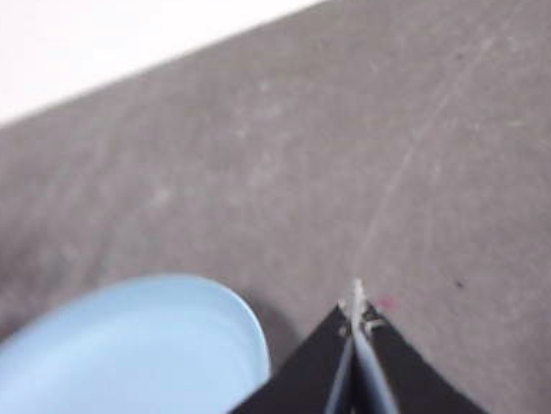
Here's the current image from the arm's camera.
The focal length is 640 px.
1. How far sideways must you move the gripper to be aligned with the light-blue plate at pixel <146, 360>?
For the light-blue plate at pixel <146, 360>: 10.6 cm to the left.
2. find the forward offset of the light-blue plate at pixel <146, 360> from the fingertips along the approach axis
16.0 cm more.
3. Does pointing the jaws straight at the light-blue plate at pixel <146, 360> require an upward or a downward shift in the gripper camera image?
Camera frame says down.
